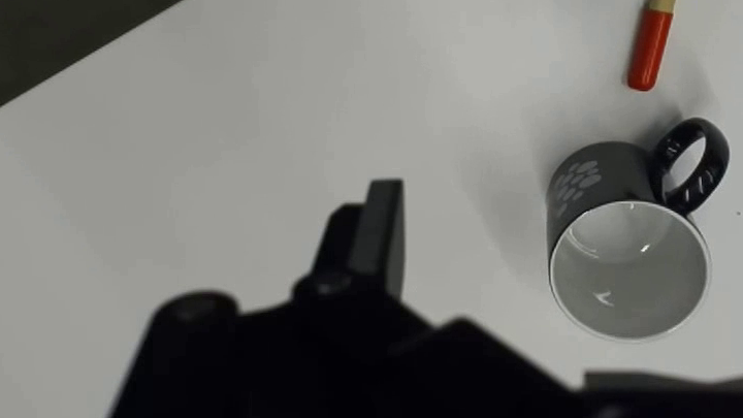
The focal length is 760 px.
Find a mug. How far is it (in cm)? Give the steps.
Pixel: (628, 254)
Edges: (611, 337), (642, 148)
Size in pixels = √((642 - 611)² + (337 - 148)²) = 192 px
Actual size ≈ 12.2 cm
Depth = focal length × actual size / size in pixels = 760 × 12.2 / 192 = 48.3 cm
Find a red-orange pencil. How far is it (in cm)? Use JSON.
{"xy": [656, 17], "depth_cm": 46.1}
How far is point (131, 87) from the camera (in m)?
0.53
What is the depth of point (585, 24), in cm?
47.9
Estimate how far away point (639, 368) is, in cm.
54.4
